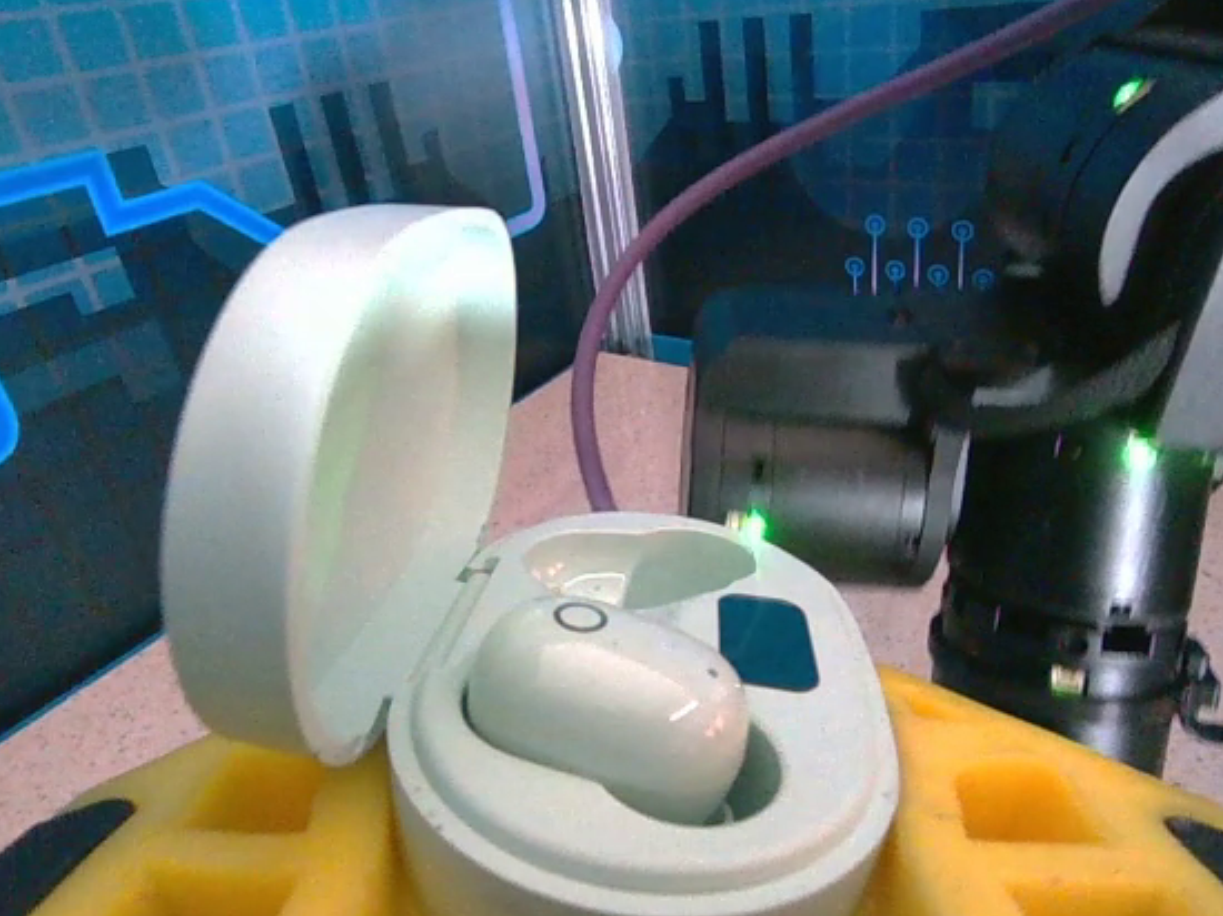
### Which way along the image's horizontal axis does the charging case at x=372, y=563 need to go to meet the earbud? Choose left or right.
A. right
B. left
A.

### To place the earbud at the lid, which direction across the image would it travel, left or right?
A. left
B. right
A.

### To reach the charging case at x=372, y=563, which vertical direction in the picture must the lid travel?
A. down
B. up
A.

### To reach the earbud, which vertical direction in the picture must the lid travel?
A. down
B. up
A.

### Is the gripper opening of 0.9 inches wide enough to fit around the earbud?
A. Yes
B. No
A.

